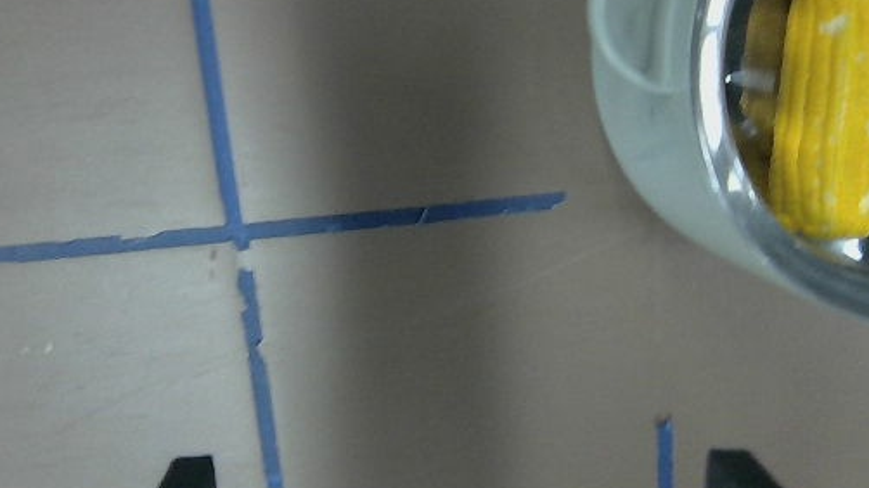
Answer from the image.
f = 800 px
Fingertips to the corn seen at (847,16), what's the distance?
0.294 meters.
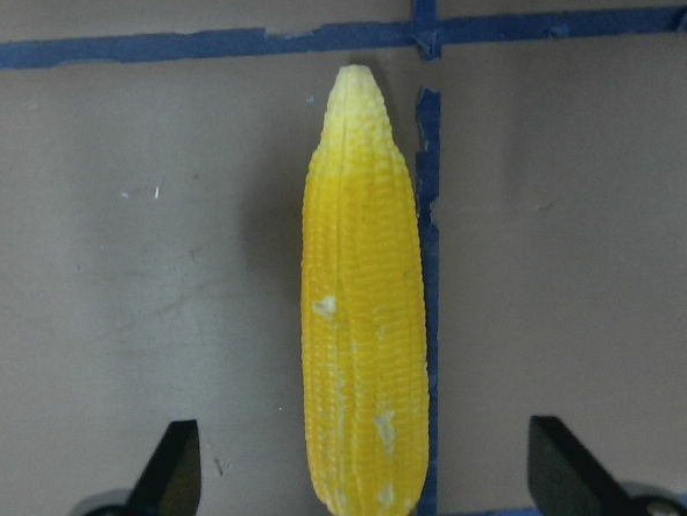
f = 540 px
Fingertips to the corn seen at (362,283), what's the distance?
0.050 meters.
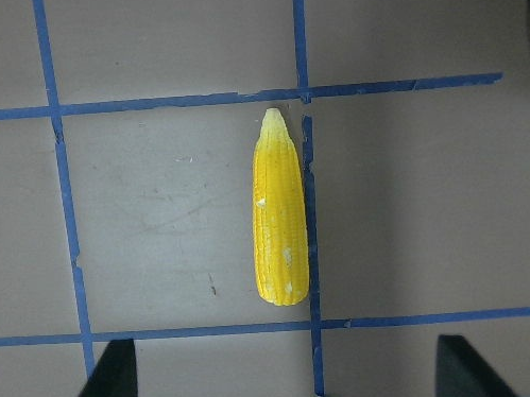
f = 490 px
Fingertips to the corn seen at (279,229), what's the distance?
0.280 meters.
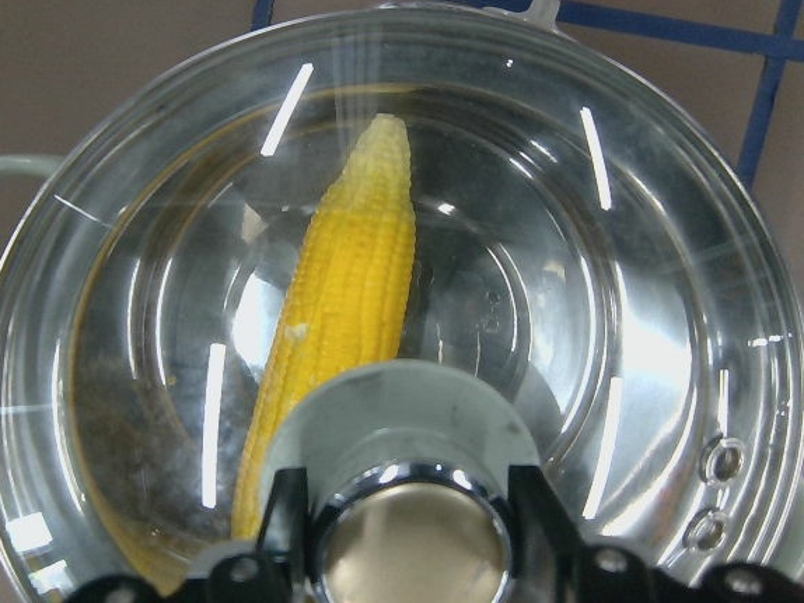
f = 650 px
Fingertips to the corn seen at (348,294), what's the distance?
0.087 meters.
